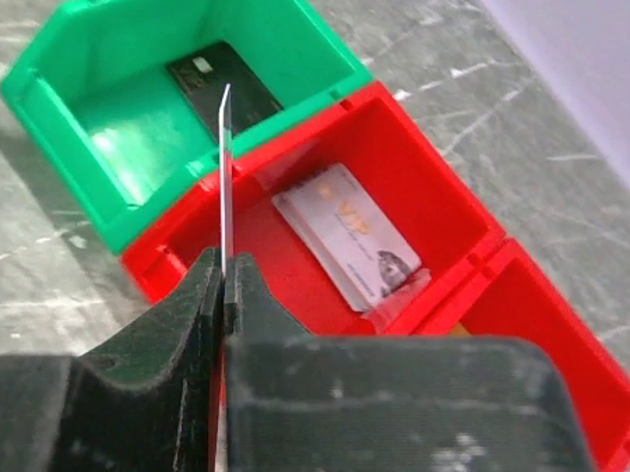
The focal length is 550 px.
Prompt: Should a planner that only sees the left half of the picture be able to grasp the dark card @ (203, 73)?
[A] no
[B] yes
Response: [B] yes

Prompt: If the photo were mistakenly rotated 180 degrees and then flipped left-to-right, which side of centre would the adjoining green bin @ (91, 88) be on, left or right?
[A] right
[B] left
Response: [B] left

